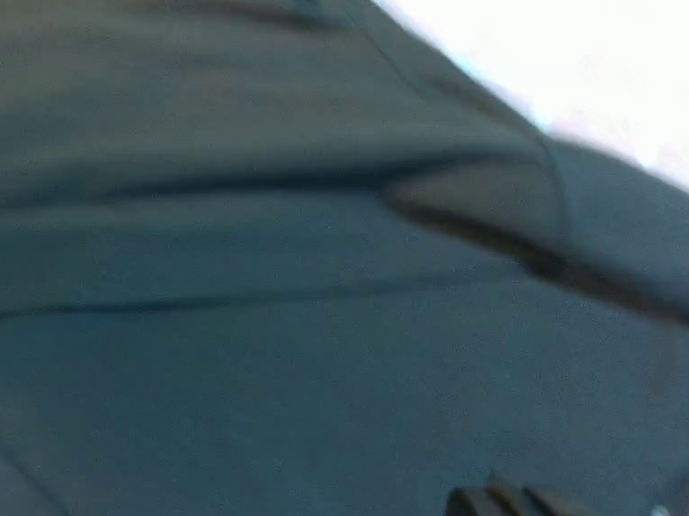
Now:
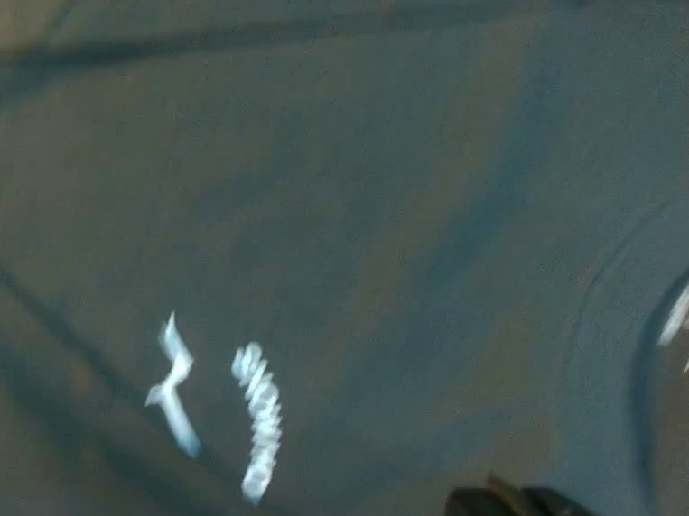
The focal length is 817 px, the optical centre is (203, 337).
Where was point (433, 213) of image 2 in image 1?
[429, 448]
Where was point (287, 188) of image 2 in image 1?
[301, 423]
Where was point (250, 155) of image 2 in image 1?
[269, 395]
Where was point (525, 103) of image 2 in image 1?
[498, 358]
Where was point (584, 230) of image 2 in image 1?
[561, 465]
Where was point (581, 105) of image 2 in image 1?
[546, 361]
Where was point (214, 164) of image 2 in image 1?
[237, 402]
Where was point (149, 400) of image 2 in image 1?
out of view
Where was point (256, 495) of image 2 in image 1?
out of view
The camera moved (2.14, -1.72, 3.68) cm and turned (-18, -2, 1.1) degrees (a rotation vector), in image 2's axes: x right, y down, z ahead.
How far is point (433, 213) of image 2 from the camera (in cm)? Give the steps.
Same point in image 1: (429, 448)
Lens distortion: small
Corrected for the turn = (429, 448) rotated by (18, 2, -1.1) degrees = (462, 184)
Shift in x = 462 - 433 = 29 px
Pixels from centre = 462 - 203 = 259 px
Depth = (focal length · move right - pixels from centre · move ahead) / shift = (817 · 2.14 - 259 · 3.68) / 29 = (1748.38 - 953.12) / 29 = 795.26 / 29 = 27.4 cm
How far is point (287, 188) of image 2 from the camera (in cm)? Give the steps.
Same point in image 1: (301, 423)
Lens distortion: small
Corrected for the turn = (301, 423) rotated by (18, 2, -1.1) degrees = (331, 161)
Shift in x = 331 - 287 = 44 px
Pixels from centre = 331 - 203 = 128 px
Depth = (focal length · move right - pixels from centre · move ahead) / shift = (817 · 2.14 - 128 · 3.68) / 44 = (1748.38 - 471.04) / 44 = 1277.34 / 44 = 29.0 cm
